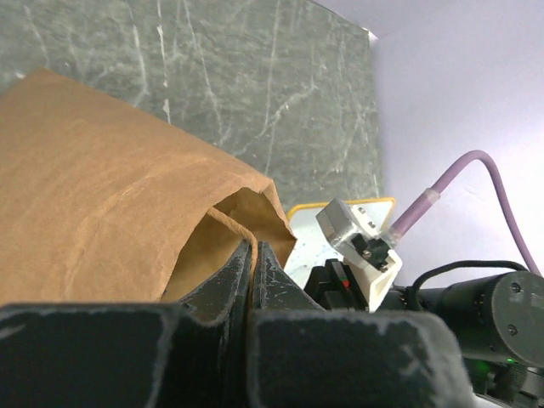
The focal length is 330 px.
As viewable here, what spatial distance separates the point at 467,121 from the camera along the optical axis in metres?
0.782

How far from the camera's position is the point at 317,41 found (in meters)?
0.759

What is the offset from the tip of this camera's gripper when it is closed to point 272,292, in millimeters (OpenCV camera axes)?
(-1, 4, -64)

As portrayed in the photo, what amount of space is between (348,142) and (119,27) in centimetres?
53.7

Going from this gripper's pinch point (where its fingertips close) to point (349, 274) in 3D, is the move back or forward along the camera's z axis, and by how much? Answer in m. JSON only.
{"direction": "forward", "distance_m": 0.111}

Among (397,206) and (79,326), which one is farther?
(397,206)

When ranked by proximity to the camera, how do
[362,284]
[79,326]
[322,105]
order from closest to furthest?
[79,326] → [362,284] → [322,105]

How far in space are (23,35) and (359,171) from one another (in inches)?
27.21

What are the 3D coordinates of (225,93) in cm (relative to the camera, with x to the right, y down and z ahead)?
(-8.0, -19.7, 58.4)

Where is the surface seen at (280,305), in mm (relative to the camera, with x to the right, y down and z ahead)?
(2, 23, 77)

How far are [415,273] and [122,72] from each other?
84.1cm

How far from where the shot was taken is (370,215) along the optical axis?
2.080 ft

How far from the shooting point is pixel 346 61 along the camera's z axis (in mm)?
827

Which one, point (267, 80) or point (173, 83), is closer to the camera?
point (173, 83)

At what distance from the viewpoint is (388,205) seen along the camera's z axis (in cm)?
65.5

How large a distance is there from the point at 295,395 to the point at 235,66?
0.636 meters

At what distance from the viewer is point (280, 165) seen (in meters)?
0.660

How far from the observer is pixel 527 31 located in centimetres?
68.6

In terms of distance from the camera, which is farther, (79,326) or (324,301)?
(324,301)

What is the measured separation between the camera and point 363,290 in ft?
0.799

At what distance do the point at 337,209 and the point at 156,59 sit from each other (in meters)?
0.415

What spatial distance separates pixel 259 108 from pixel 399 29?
1.743ft

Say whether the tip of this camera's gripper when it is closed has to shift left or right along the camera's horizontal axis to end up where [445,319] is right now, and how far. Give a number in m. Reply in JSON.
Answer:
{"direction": "right", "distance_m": 0.128}

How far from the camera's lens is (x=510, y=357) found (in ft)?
0.665

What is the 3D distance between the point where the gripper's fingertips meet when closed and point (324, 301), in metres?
0.118

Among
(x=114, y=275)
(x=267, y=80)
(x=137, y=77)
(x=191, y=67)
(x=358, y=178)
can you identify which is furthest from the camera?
(x=358, y=178)

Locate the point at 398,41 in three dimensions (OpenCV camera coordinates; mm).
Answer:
(343, -446, 890)
